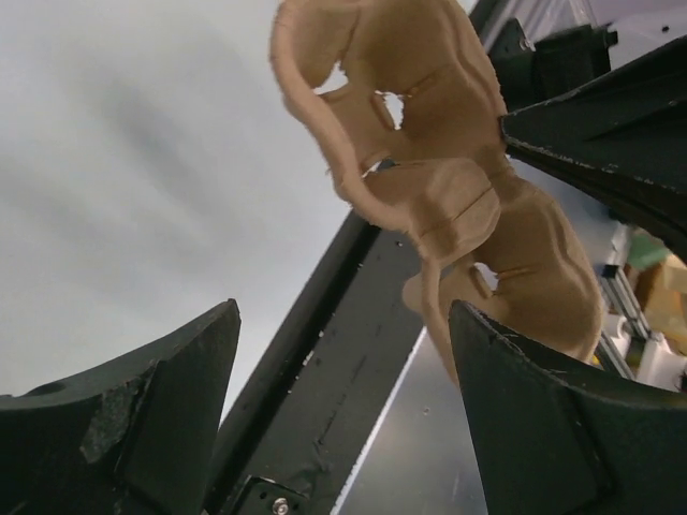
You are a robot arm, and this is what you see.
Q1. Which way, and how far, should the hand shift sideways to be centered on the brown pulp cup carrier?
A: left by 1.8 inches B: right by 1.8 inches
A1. B

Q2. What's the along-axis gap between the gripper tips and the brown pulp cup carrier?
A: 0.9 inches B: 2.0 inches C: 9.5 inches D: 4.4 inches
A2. B

